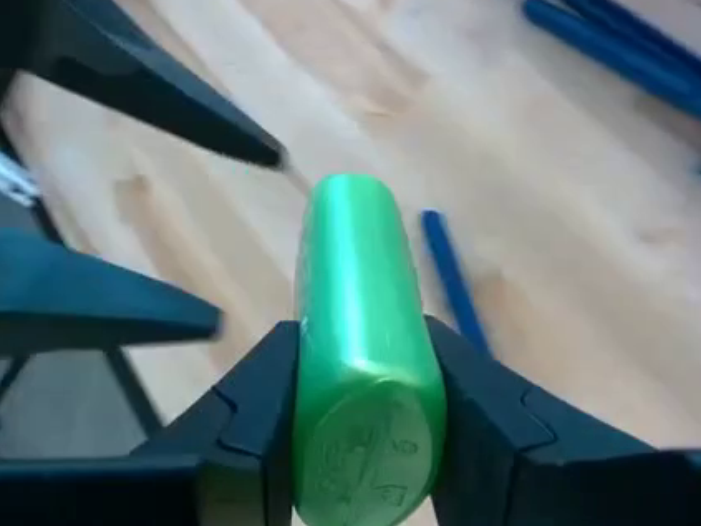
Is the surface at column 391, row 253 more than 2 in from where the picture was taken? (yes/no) Yes.
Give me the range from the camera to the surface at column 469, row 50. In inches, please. Estimated at 10.7 in.
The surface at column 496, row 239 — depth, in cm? Depth: 26.1 cm.
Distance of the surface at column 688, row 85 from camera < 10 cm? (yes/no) No.
